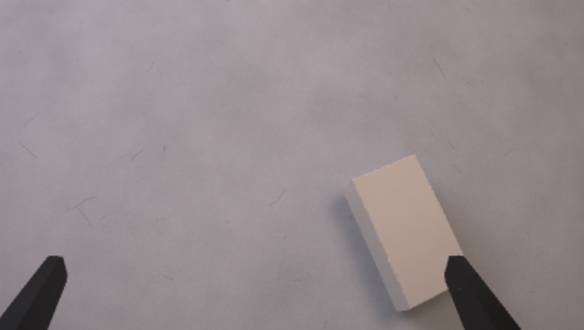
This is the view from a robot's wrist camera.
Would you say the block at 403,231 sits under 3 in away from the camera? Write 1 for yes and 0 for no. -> 0
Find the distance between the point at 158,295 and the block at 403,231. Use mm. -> 95 mm.
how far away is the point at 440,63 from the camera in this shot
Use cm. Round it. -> 22 cm.
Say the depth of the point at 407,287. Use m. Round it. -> 0.17 m.
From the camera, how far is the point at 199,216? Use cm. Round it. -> 19 cm.
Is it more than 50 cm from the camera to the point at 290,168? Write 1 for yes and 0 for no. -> 0
